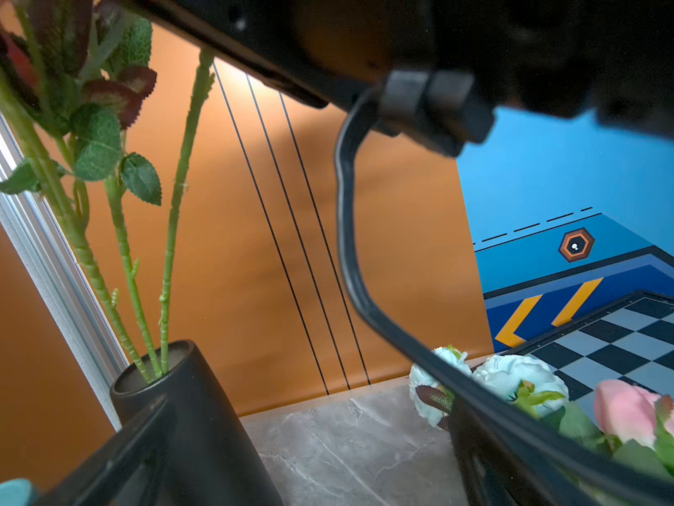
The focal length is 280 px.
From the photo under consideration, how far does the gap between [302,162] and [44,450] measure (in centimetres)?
50.5

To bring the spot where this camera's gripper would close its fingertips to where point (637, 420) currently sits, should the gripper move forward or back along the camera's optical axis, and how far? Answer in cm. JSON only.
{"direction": "forward", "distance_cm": 13.2}

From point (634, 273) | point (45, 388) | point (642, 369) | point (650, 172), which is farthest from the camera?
point (634, 273)

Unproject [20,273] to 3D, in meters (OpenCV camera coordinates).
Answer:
(-0.457, 0.027, 0.370)

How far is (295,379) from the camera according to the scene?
48.2 centimetres

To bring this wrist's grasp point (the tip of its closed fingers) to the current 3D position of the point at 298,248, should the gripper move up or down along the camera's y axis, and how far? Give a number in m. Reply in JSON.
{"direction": "up", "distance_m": 0.056}

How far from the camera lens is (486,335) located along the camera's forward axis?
1.525ft

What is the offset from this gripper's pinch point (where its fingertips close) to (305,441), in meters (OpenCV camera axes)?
(-0.037, 0.192, 0.294)

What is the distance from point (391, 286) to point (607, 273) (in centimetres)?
30.8

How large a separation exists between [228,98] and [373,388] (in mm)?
447

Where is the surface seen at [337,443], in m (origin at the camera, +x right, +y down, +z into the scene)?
(-0.001, 0.231, 0.373)

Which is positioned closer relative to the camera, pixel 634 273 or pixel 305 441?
pixel 305 441

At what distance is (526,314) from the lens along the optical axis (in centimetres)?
45.7

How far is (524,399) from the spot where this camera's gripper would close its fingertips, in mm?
257

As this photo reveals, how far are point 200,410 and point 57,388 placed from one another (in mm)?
356

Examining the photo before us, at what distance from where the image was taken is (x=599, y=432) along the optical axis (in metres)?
0.241

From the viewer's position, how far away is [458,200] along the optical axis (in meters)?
0.413

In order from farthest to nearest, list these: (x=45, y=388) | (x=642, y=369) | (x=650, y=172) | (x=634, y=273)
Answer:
(x=634, y=273) → (x=650, y=172) → (x=45, y=388) → (x=642, y=369)

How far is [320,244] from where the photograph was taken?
424 mm

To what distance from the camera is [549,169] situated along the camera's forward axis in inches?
15.99

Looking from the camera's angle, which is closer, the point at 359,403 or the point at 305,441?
the point at 305,441

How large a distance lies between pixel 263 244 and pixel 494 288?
1.159 ft

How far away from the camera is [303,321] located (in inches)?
17.96

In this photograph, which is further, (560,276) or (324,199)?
(560,276)

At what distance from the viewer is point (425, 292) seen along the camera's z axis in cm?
44.6

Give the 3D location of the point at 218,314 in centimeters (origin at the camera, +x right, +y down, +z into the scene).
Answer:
(-19.5, 9.3, 45.0)

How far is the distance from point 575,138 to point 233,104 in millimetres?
457
